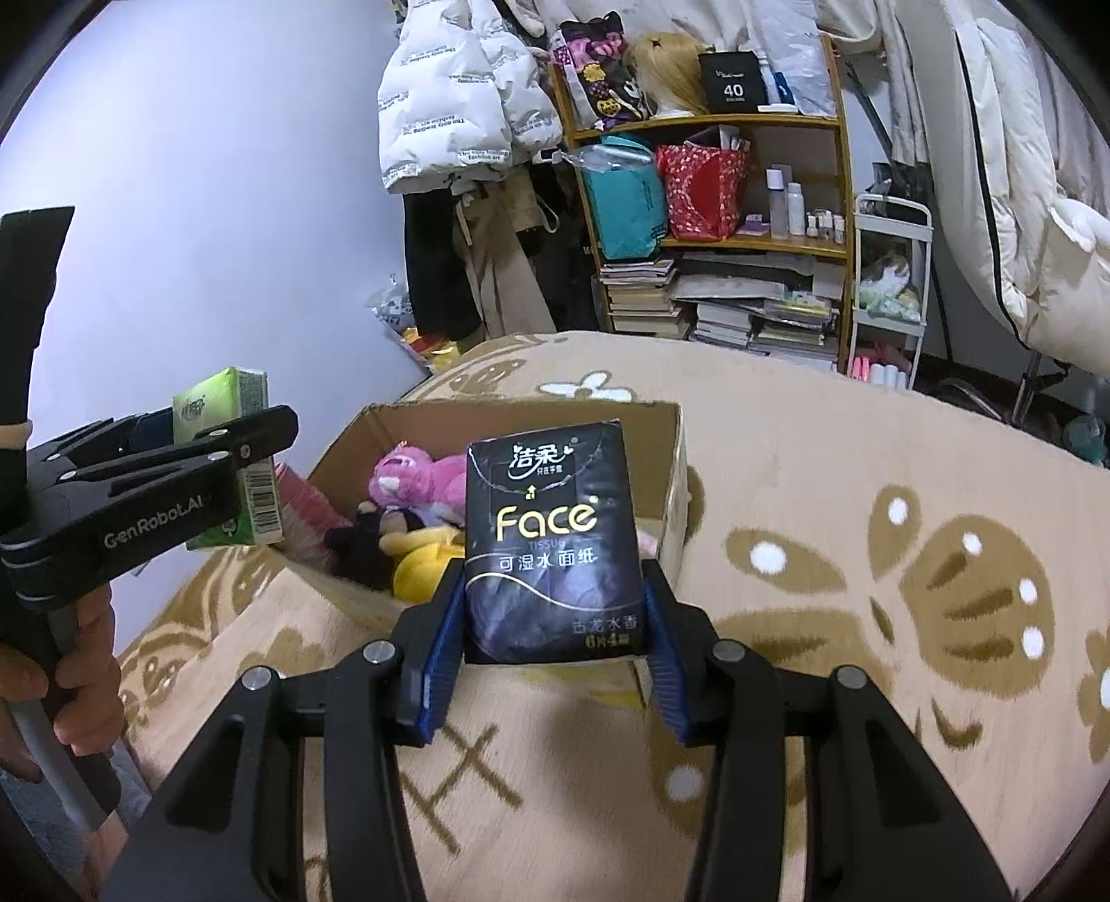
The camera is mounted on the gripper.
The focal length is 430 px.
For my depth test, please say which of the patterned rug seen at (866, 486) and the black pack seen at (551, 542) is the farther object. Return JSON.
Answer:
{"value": "patterned rug"}
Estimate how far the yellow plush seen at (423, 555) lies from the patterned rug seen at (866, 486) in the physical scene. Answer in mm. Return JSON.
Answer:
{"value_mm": 339}
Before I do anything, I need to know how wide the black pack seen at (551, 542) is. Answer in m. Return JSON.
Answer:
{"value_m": 0.046}
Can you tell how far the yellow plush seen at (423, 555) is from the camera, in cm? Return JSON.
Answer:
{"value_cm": 22.8}
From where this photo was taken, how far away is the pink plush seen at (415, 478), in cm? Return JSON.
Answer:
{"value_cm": 29.5}
